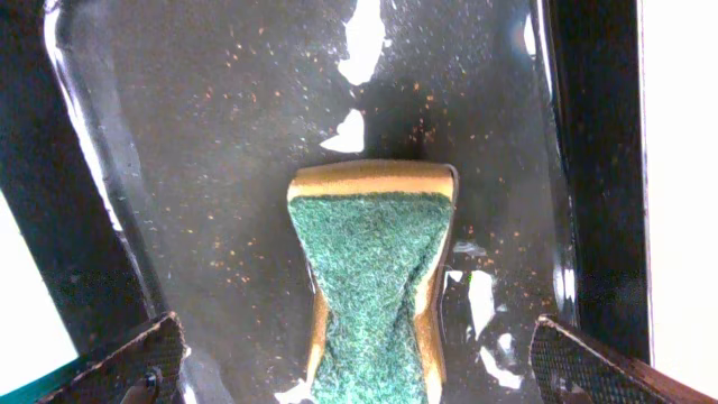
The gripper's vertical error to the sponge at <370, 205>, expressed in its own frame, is 2.5 centimeters up.
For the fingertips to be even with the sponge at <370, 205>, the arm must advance 2.6 centimeters.
